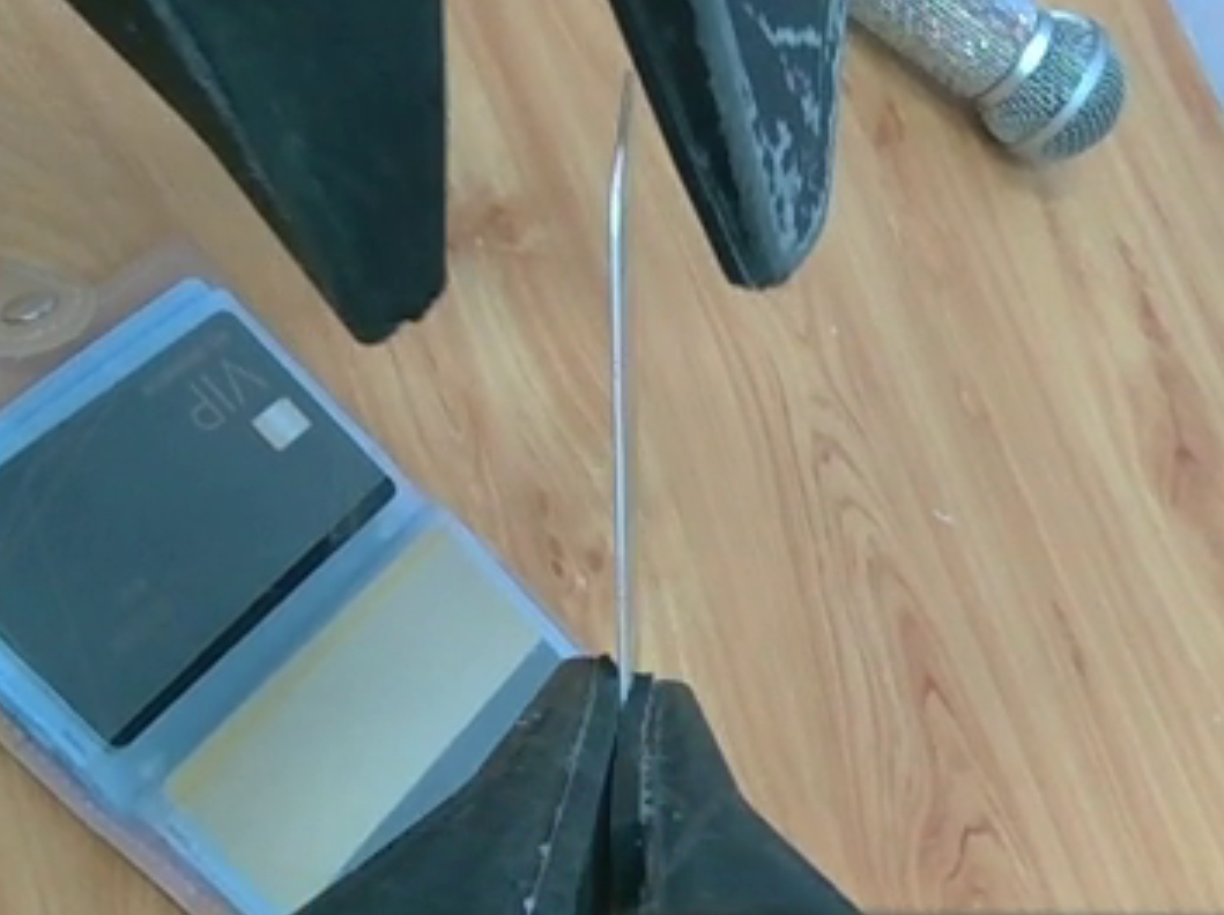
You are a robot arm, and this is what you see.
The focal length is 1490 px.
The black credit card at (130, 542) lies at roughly 28.3 centimetres from the camera.
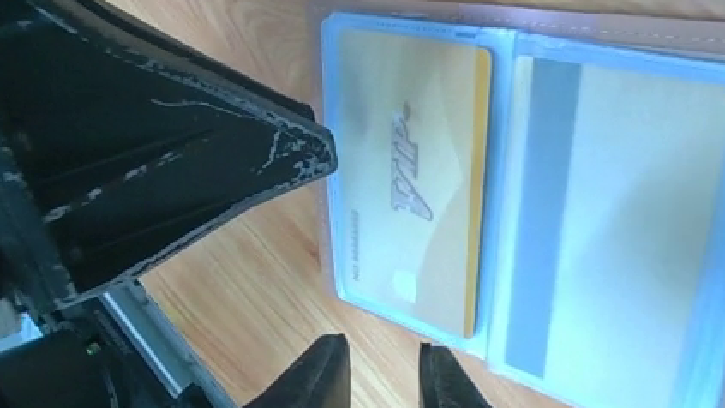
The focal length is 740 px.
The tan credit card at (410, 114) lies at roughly 21.1 centimetres from the camera.
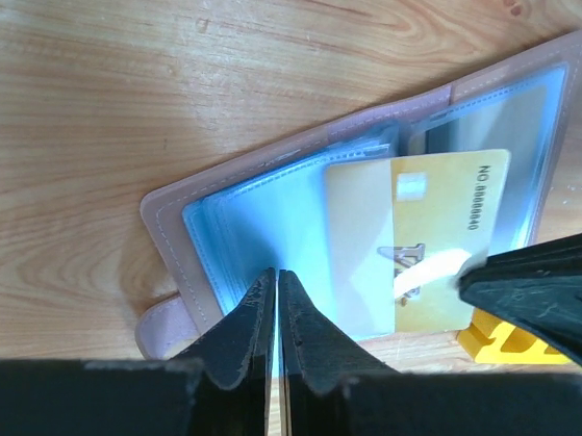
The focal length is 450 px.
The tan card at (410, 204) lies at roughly 14.5 centimetres from the camera.
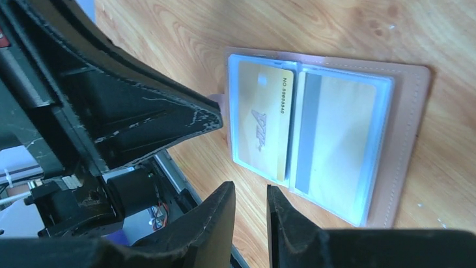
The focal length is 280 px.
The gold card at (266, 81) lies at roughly 20.3 centimetres from the camera.
